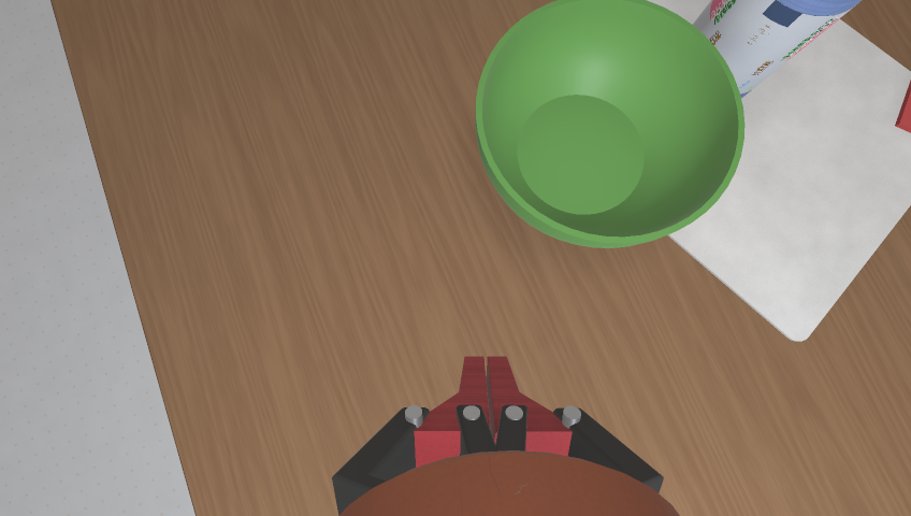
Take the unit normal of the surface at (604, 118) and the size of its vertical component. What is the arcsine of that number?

90°

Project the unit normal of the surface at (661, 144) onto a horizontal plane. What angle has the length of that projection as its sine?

41°

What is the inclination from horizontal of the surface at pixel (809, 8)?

90°

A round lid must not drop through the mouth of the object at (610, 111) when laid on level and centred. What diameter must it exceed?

0.146 m

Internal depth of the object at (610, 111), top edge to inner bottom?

0.057 m

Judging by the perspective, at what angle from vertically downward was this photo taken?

10°

